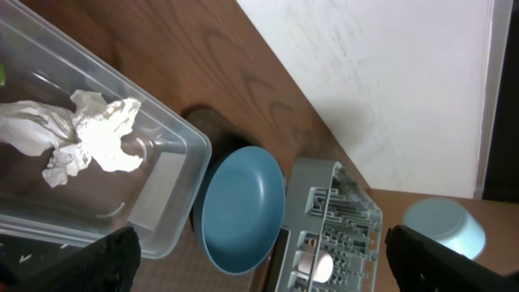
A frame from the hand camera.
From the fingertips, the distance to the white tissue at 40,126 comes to 231 mm.
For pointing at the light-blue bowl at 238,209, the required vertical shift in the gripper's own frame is down.
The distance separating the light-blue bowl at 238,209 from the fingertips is 388 mm.
